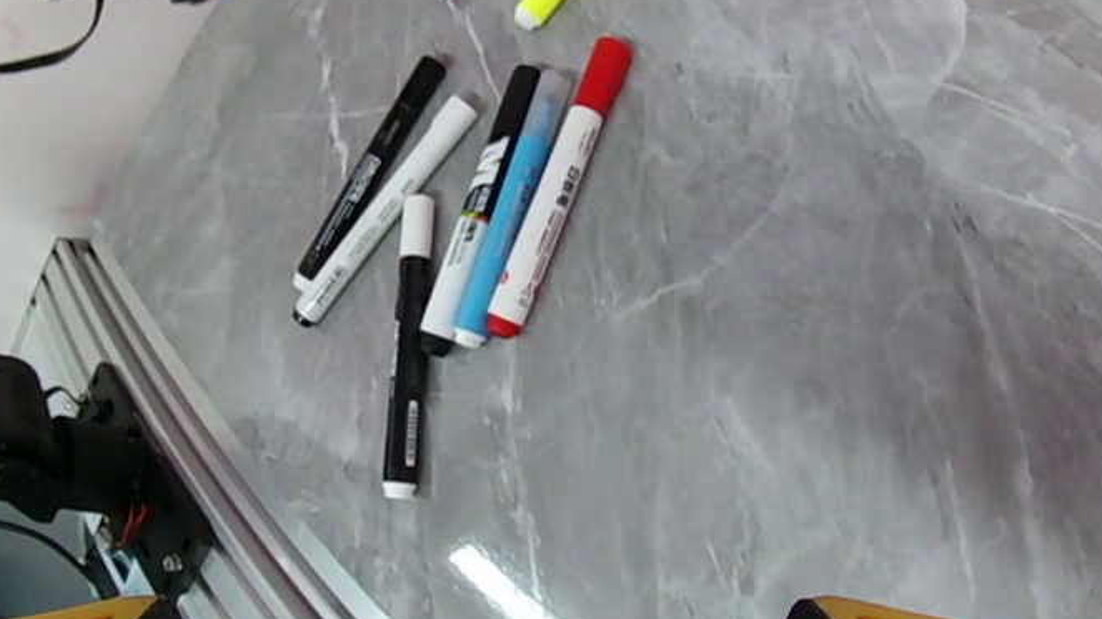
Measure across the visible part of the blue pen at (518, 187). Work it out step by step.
Physical size: about 13.5 cm
Edges: (465, 346), (558, 72)
Size in pixels = sqrt((558 - 465)^2 + (346 - 72)^2) = 289 px
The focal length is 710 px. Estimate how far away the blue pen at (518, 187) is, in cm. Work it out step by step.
Depth = focal length * physical size / size in pixels = 710 * 13.5 / 289 = 33.2 cm
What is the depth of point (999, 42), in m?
0.217
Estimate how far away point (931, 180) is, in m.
0.226
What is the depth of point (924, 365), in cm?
21.4
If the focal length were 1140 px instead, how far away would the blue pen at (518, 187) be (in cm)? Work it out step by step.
Depth = focal length * physical size / size in pixels = 1140 * 13.5 / 289 = 53.3 cm
